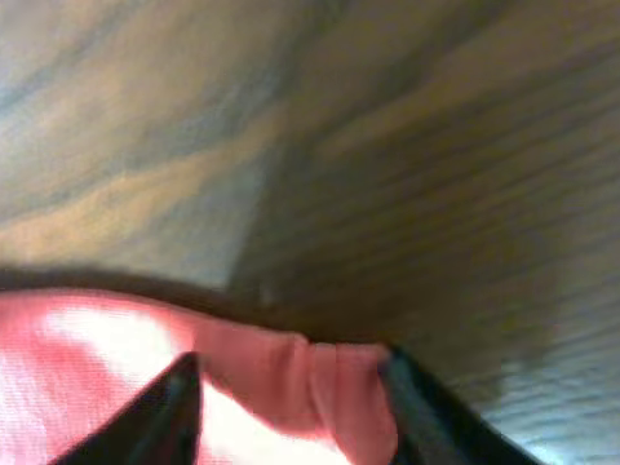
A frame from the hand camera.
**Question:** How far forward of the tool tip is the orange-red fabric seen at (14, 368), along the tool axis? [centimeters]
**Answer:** The orange-red fabric seen at (14, 368): 2.1 cm.

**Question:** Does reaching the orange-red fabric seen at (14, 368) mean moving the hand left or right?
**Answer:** Left, I think.

